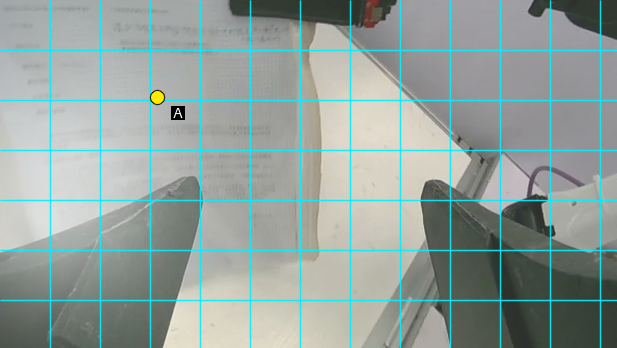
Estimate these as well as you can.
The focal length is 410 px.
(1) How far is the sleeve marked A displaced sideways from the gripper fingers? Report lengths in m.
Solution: Left by 0.109 metres.
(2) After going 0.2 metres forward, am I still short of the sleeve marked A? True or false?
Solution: False.
